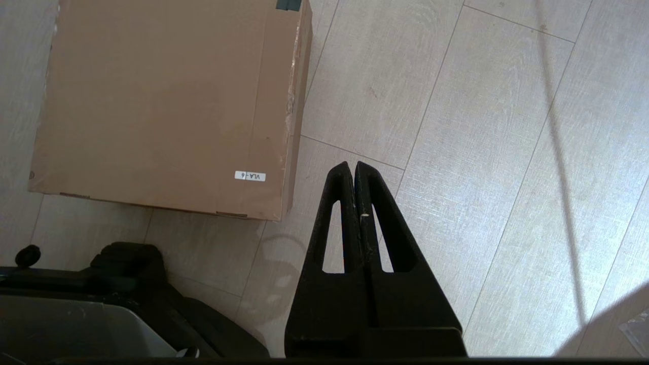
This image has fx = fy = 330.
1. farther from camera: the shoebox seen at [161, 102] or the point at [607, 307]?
the point at [607, 307]
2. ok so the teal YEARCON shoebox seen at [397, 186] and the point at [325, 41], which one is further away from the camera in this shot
The camera can't see the teal YEARCON shoebox from here.
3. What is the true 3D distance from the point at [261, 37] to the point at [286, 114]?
approx. 11.3 cm
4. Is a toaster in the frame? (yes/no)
no
